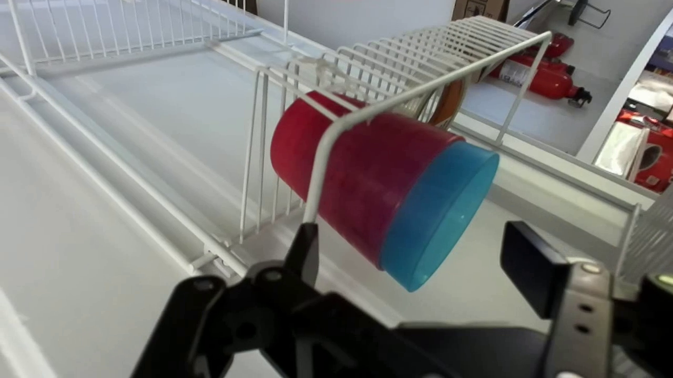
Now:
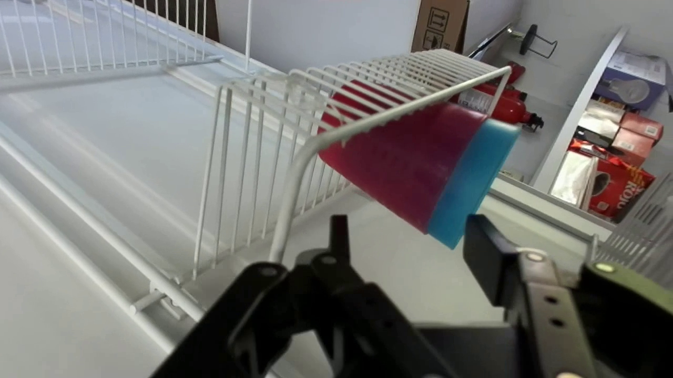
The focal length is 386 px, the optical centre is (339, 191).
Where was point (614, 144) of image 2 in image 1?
[669, 117]
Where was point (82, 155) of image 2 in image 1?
[140, 128]
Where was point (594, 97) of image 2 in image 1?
[649, 69]
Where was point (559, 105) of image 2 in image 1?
[609, 79]
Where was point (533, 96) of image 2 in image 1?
[581, 69]
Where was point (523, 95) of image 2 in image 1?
[571, 69]
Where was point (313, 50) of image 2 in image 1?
[349, 26]
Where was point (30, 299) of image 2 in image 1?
[105, 251]
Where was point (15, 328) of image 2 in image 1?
[95, 274]
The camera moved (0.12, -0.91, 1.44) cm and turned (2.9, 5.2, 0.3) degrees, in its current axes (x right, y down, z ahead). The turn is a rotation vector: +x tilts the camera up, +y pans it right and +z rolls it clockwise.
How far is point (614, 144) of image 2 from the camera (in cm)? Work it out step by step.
In image 1: (669, 117)
Lens distortion: small
Corrected for the turn = (669, 117) rotated by (-2.9, -5.2, -0.3) degrees = (610, 140)
Shift in x = 610 - 614 = -4 px, too small to triangulate
Depth by eye ≈ 79.7 cm
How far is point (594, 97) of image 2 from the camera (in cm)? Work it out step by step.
In image 1: (649, 69)
Lens distortion: small
Corrected for the turn = (649, 69) rotated by (-2.9, -5.2, -0.3) degrees = (591, 96)
Shift in x = 591 - 594 = -3 px, too small to triangulate
Depth by eye ≈ 94.6 cm
